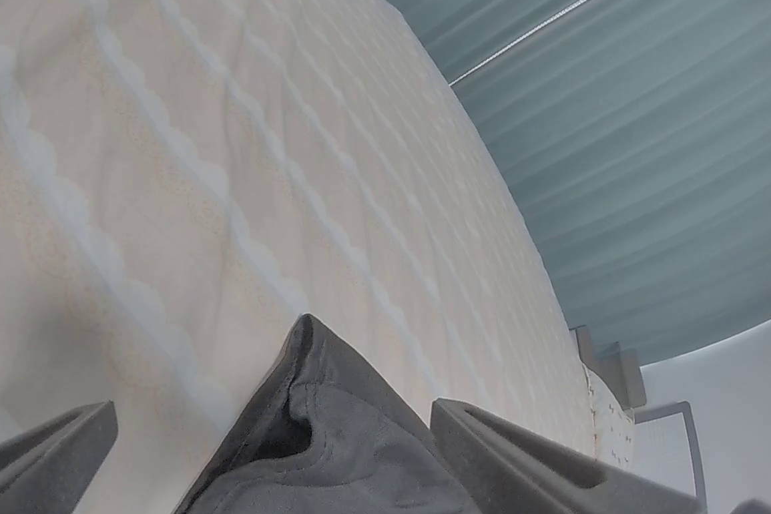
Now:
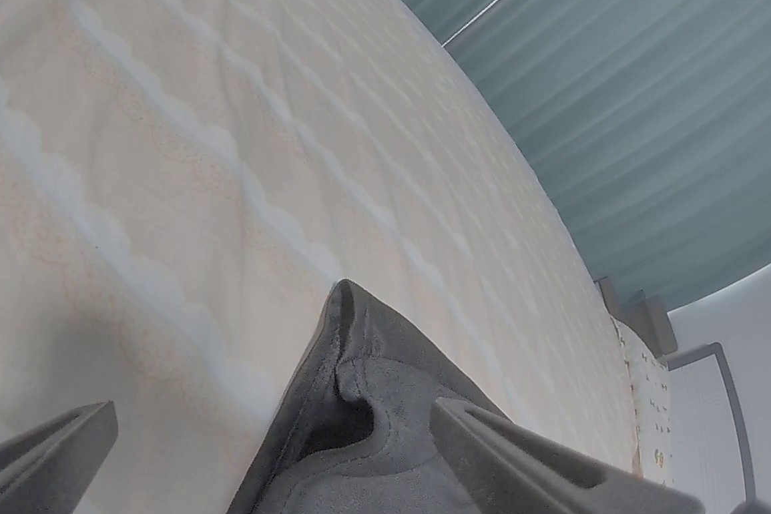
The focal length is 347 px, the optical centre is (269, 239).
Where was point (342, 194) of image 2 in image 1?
[321, 234]
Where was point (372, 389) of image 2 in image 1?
[319, 412]
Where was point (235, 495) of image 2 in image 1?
[190, 490]
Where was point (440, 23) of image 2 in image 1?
[448, 63]
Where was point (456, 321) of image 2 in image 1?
[413, 360]
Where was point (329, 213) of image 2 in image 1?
[305, 252]
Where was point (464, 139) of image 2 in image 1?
[452, 183]
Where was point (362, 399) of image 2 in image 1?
[307, 419]
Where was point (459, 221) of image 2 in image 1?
[432, 266]
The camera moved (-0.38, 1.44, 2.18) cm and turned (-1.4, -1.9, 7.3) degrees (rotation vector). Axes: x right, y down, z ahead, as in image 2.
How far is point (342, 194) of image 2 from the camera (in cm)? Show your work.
In image 1: (321, 234)
Lens distortion: small
With the camera's turn undone = (321, 234) rotated by (1.4, 1.9, -7.3) degrees = (331, 218)
Shift in y = 218 - 194 = 24 px
Pixels from centre = 218 - 239 = -21 px
Depth = (focal length × move down - pixels from centre × move ahead) / shift = (347 × 1.44 - (-21) × 2.18) / 24 = (499.68 - (-45.78)) / 24 = 545.46 / 24 = 22.7 cm
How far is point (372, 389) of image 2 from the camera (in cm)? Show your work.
In image 1: (319, 412)
Lens distortion: too large to triangulate
Depth ≈ 15.2 cm
